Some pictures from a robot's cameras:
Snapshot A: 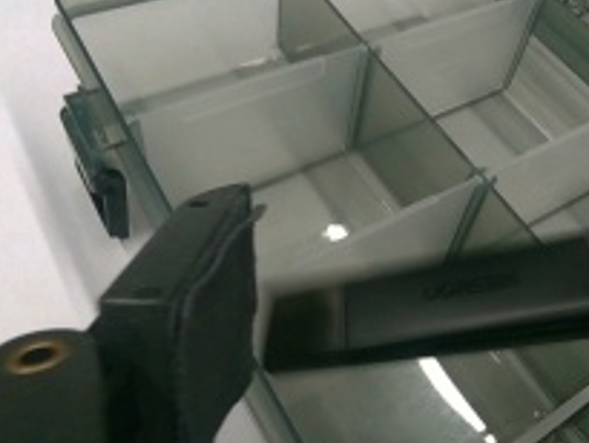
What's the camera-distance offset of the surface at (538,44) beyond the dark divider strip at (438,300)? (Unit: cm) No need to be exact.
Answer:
about 11 centimetres
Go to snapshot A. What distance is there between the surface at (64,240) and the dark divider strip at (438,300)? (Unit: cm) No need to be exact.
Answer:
about 12 centimetres
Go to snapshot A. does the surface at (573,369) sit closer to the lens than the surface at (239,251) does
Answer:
no
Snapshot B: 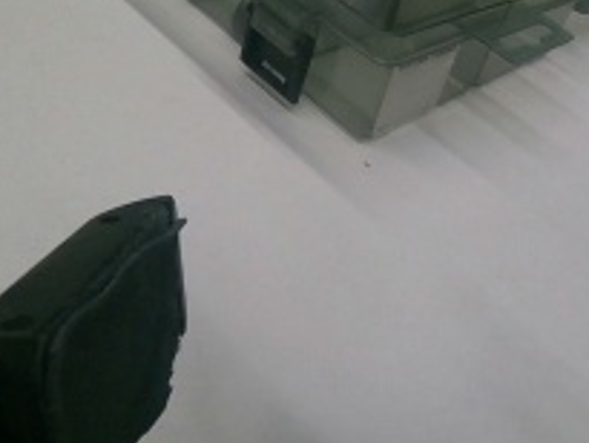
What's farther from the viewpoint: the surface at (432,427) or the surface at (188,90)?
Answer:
the surface at (188,90)
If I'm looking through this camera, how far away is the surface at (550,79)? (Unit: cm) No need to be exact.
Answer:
about 26 centimetres
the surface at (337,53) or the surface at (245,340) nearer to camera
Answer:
the surface at (245,340)
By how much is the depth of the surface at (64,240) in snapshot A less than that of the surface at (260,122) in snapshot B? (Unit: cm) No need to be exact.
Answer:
3 centimetres
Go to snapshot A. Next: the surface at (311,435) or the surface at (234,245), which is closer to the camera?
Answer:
the surface at (234,245)
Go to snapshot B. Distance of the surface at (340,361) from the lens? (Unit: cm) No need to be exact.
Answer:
about 15 centimetres
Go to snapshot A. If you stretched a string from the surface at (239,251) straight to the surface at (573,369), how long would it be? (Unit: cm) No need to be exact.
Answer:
about 9 centimetres
